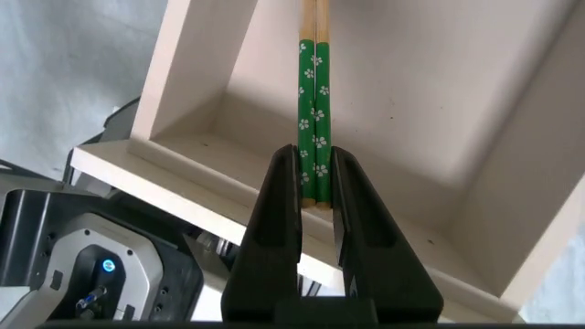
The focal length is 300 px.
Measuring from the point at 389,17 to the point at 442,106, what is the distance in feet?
0.409

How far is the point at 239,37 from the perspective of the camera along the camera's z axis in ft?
1.174

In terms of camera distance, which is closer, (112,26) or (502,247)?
(502,247)

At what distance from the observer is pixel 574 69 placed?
0.870 ft

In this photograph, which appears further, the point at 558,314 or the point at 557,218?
the point at 558,314

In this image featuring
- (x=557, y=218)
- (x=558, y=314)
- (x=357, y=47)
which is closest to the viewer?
(x=557, y=218)

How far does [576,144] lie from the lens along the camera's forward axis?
0.760 feet

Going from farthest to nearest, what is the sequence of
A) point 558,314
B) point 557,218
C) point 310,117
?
point 558,314, point 557,218, point 310,117

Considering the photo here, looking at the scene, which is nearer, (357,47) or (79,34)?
(357,47)

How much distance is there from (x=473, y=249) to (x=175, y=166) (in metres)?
0.300

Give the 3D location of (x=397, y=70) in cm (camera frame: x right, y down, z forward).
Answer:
(12.9, -11.3, 36.2)

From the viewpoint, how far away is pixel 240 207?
25.1 cm

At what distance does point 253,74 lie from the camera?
38.0 cm

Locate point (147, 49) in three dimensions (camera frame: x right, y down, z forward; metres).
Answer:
(-0.384, -0.306, 0.794)

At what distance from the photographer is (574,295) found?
0.732m

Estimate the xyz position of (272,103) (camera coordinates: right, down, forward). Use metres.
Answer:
(-0.023, -0.077, 0.385)

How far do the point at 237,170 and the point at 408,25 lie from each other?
267 millimetres

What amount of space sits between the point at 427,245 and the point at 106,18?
932 mm

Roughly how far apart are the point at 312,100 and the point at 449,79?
284 millimetres

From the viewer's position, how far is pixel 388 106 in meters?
0.368

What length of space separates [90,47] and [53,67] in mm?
130

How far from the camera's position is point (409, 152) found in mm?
371

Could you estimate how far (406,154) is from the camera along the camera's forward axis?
1.221 feet
